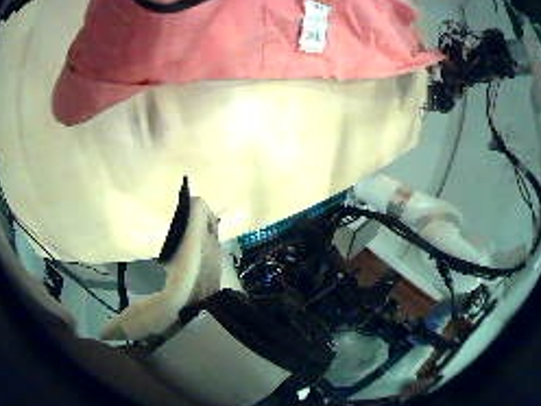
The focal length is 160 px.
nearest to cam (the surface at <249, 20>|the surface at <142, 173>) ... the surface at <249, 20>
the surface at <262, 53> distance from lens ... 117 mm
depth of the surface at <354, 204> ... 500 mm
lens-to-surface at <352, 16> distance ... 106 mm
range to the surface at <251, 175> ... 228 mm
the surface at <354, 38> camera depth ... 136 mm
